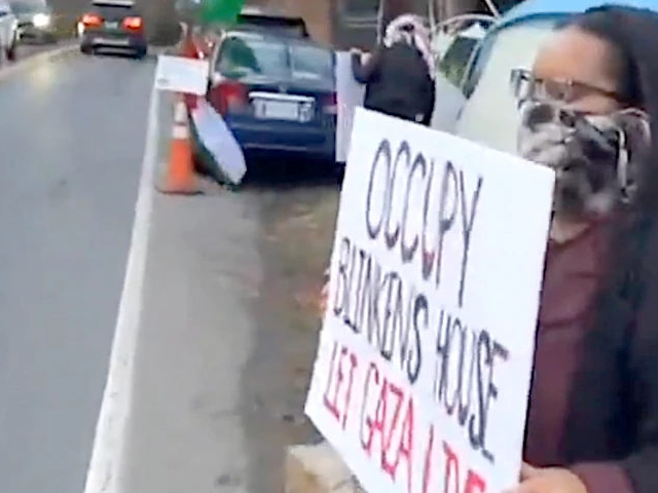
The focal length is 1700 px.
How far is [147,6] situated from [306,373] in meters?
52.9

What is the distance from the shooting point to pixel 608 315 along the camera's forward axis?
2.50 meters

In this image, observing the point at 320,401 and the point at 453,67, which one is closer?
the point at 320,401

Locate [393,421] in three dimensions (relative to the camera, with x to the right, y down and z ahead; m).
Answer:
(0.12, 0.33, 3.19)

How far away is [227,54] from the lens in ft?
56.2

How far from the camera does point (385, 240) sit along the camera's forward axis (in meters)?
3.29

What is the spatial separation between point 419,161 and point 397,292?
264 mm

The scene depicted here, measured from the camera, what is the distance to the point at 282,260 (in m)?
12.4

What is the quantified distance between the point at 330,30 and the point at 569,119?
34110 mm

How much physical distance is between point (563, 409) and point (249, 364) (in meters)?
6.43

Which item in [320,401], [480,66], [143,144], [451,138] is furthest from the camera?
[143,144]

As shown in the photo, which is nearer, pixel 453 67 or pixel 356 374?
pixel 356 374

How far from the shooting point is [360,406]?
134 inches

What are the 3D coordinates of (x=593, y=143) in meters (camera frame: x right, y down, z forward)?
(0.39, -0.15, 2.53)

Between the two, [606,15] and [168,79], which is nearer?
[606,15]

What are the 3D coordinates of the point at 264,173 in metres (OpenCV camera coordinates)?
(-0.65, -0.75, 17.34)

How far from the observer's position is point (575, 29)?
2595 mm

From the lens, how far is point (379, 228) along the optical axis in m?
3.32

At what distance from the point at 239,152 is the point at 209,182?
406mm

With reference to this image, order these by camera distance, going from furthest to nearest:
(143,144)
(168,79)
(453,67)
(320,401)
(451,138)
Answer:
(143,144) > (168,79) > (453,67) > (320,401) > (451,138)

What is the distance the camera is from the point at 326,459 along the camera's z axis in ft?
17.3

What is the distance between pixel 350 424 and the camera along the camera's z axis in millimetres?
3459

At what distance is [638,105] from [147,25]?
5772 centimetres
